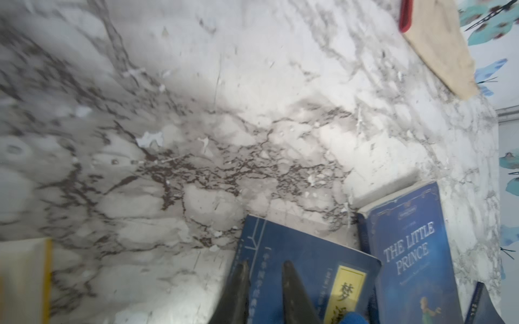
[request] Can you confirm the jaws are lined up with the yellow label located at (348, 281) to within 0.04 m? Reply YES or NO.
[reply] NO
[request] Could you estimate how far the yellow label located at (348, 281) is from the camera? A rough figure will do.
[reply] About 0.15 m
